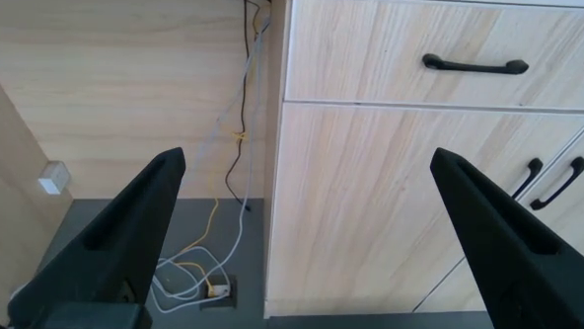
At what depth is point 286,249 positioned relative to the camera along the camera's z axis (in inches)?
26.90

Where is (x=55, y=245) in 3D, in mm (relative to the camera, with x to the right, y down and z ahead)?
(-802, 276, 1125)

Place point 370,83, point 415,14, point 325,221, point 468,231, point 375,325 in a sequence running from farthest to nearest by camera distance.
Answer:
1. point 375,325
2. point 325,221
3. point 370,83
4. point 415,14
5. point 468,231

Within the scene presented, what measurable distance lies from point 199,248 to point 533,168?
3.211 ft

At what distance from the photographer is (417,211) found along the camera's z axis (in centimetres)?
60.5

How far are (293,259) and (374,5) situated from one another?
1.719 feet

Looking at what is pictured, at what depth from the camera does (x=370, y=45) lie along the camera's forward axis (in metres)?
0.379

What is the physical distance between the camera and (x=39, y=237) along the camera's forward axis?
3.493 ft

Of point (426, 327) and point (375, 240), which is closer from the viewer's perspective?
point (375, 240)

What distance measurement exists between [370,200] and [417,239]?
17.4 cm

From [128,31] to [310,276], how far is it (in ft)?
2.460

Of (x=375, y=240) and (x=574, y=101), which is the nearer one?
(x=574, y=101)

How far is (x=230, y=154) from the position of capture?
1142mm

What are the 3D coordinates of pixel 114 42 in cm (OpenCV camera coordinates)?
(-45.3, -31.0, 86.5)

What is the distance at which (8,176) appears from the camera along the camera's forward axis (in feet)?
3.095

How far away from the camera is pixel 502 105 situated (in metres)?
0.444

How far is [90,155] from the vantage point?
44.38 inches
